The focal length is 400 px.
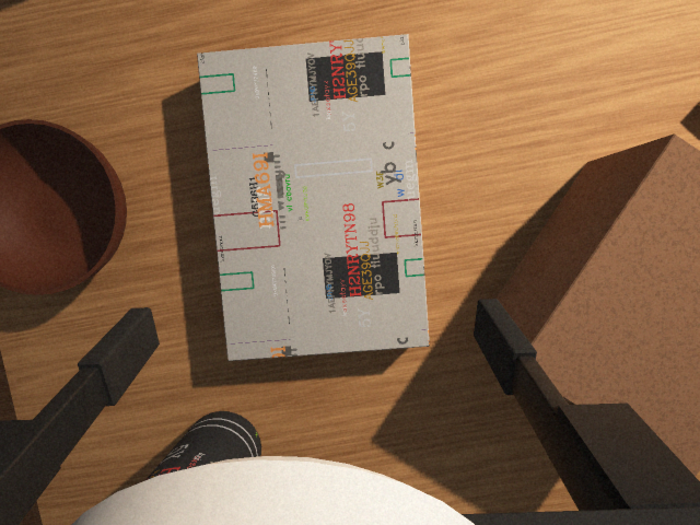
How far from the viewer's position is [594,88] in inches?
12.76

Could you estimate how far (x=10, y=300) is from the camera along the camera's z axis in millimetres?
344

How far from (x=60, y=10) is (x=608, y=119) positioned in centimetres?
45.9

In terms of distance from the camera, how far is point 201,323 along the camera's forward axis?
1.123 feet

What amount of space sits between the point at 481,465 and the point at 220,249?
286mm

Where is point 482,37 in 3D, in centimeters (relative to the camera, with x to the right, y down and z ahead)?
(10.8, -18.2, 32.3)

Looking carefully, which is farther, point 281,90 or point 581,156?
point 581,156

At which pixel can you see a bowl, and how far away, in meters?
(55,208), 0.334 meters

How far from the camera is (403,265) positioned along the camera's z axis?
0.299 meters

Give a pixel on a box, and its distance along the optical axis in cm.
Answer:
(315, 197), 29.7 cm

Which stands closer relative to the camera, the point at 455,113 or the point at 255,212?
the point at 255,212

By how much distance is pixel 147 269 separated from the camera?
0.340m

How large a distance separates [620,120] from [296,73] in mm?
263

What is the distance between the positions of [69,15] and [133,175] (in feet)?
0.456

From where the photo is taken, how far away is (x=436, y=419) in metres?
0.344

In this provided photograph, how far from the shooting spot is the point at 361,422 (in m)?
0.345

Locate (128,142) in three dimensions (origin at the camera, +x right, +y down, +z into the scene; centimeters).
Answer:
(-18.6, -10.0, 33.4)

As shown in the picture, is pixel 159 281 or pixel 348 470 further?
pixel 159 281

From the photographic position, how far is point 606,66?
0.323m
